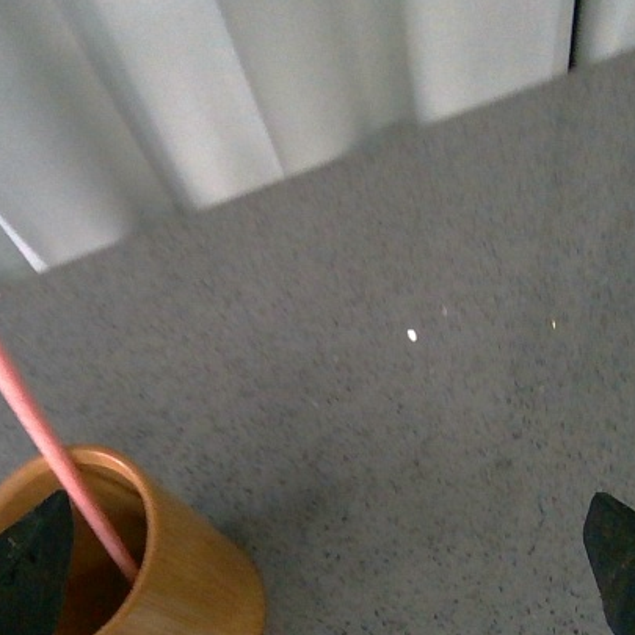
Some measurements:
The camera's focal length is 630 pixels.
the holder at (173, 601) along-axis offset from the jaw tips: 0.079 meters
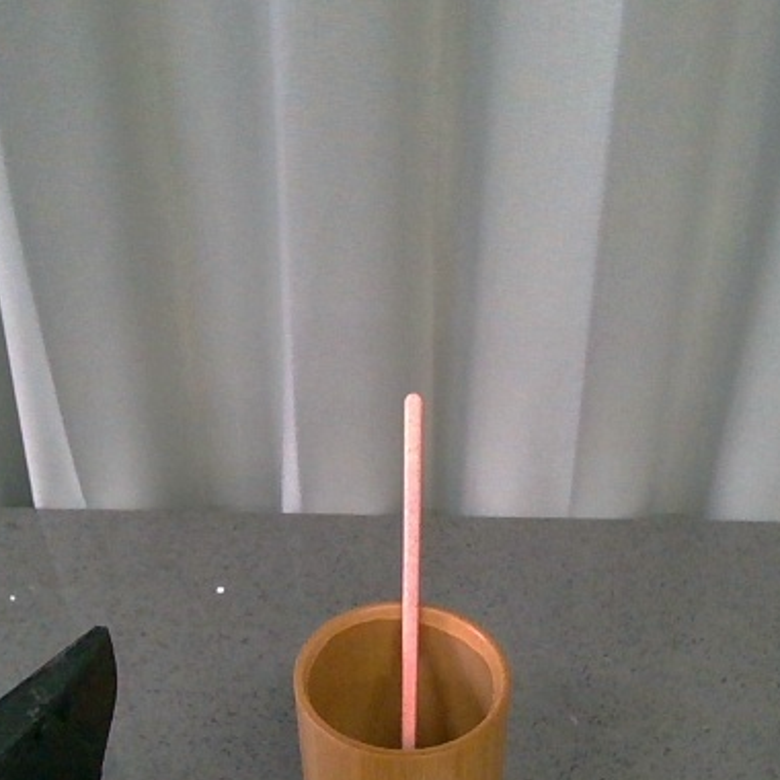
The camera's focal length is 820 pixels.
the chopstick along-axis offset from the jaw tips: 0.199 meters
